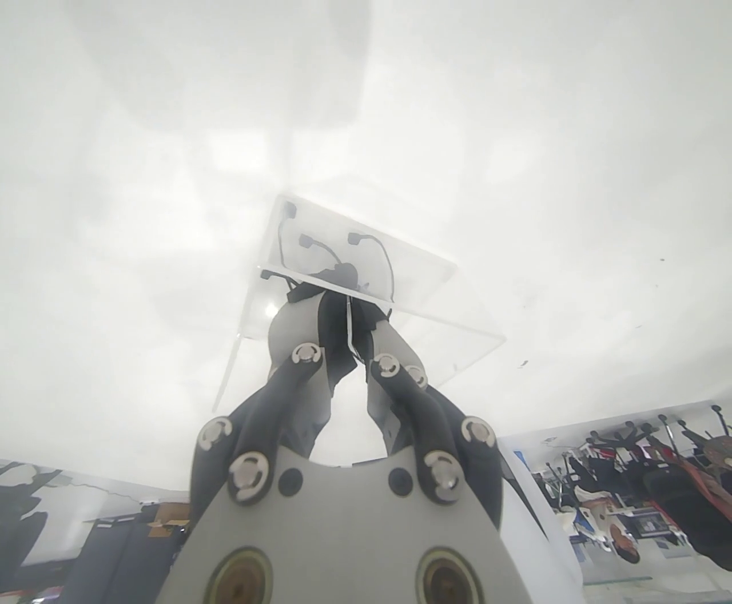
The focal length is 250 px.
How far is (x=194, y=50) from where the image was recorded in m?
0.07

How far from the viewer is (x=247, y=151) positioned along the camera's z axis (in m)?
0.09

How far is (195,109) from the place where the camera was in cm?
7.6

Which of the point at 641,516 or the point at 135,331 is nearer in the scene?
the point at 135,331

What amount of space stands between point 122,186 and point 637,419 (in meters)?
4.46

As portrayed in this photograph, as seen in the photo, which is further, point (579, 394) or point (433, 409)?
point (579, 394)

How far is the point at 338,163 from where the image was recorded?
9.0 cm

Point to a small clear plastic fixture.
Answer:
(423, 286)

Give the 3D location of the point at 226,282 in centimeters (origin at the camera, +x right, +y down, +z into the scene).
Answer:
(-6.0, -0.9, 12.1)

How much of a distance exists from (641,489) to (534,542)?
3.98 meters

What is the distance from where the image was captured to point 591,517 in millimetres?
3449

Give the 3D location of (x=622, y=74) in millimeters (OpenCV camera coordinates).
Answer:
(85, -70, 80)

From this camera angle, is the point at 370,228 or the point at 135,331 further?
the point at 135,331

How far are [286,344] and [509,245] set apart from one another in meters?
0.11

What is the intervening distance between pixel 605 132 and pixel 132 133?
15.9 centimetres

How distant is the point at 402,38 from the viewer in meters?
0.07

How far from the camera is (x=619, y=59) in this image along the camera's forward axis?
0.08 m

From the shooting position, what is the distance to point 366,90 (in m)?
0.08
